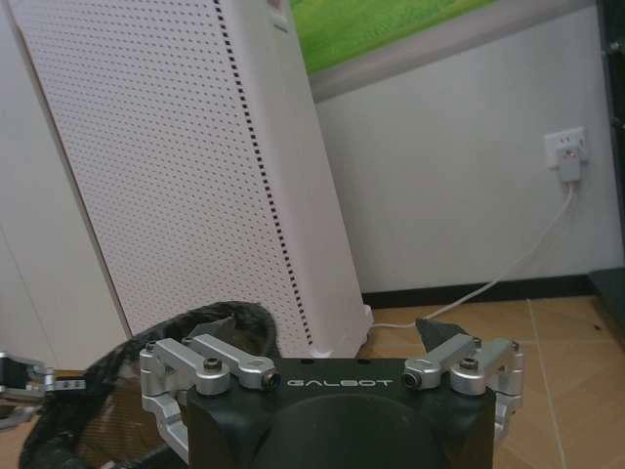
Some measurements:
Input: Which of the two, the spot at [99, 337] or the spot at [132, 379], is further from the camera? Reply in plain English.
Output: Ranking the spot at [99, 337] and the spot at [132, 379] by depth, the farther comes out as the spot at [99, 337].
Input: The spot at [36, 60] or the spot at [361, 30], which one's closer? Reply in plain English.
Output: Of the spot at [36, 60] and the spot at [361, 30], the one nearer the lens is the spot at [36, 60].
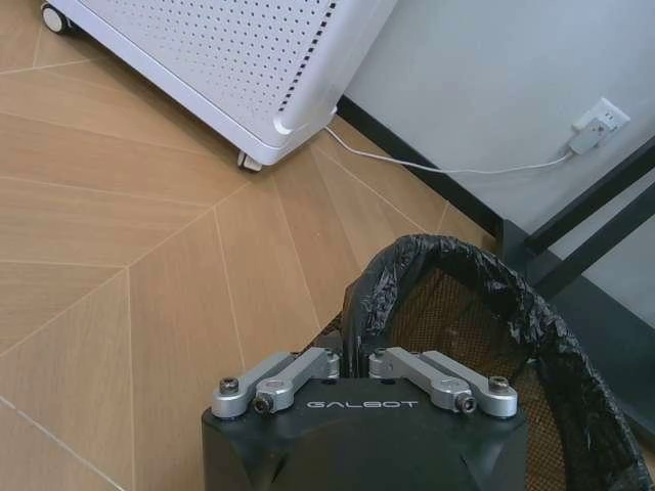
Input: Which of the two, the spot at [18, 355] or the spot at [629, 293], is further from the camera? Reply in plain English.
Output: Ranking the spot at [18, 355] and the spot at [629, 293] by depth, the farther comes out as the spot at [629, 293].
